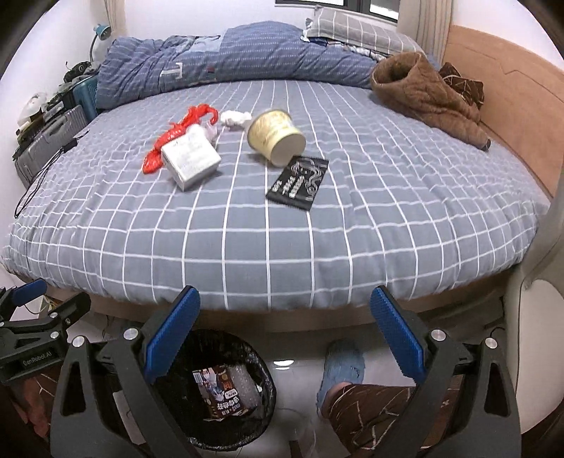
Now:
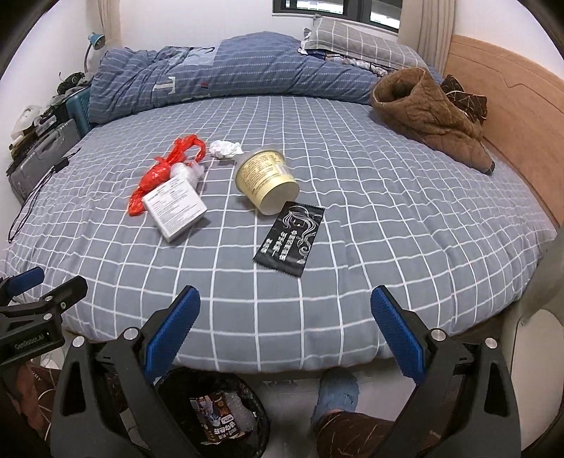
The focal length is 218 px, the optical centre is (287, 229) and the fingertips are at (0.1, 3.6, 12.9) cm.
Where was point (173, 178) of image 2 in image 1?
[190, 133]
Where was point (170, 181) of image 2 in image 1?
[187, 135]
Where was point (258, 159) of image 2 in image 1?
[269, 115]
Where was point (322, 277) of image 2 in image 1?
[329, 213]
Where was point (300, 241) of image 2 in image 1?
[307, 183]
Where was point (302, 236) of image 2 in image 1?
[310, 180]
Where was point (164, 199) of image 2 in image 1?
[182, 149]
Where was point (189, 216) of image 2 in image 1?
[204, 163]
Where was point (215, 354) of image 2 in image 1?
[225, 287]
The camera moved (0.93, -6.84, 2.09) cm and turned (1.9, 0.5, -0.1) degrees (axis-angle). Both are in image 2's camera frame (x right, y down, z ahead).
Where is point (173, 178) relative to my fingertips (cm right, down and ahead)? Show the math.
Same point in image 1: (190, 133)
Lens distortion: too large to triangulate
Depth ≈ 27.2 cm
Right of the camera ≈ -16.1 cm
Down from the camera ≈ -7.3 cm
Offset = (right, down, depth) − fingertips = (-16.1, -7.3, 27.2) − (0.1, 3.6, 12.9) = (-16.2, -10.9, 14.3) cm
Would the fingertips close on that exact spot? no
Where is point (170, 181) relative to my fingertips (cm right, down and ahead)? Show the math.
Same point in image 1: (187, 135)
Lens distortion: too large to triangulate
Depth ≈ 26.9 cm
Right of the camera ≈ -16.4 cm
Down from the camera ≈ -6.8 cm
Offset = (right, down, depth) − fingertips = (-16.4, -6.8, 26.9) − (0.1, 3.6, 12.9) = (-16.5, -10.4, 14.0) cm
Would the fingertips close on that exact spot? no
